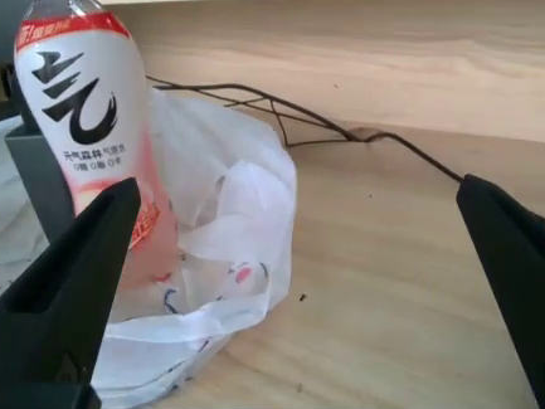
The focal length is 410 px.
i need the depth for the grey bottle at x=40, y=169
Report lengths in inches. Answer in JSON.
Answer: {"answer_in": 12}
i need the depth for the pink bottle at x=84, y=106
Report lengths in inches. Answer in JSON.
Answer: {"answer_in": 9}
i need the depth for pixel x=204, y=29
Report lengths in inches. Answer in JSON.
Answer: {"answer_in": 22}
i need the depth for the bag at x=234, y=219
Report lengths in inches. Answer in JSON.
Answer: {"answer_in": 11}
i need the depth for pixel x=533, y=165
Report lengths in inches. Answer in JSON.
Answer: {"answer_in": 16}
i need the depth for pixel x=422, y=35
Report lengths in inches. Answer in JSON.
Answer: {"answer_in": 18}
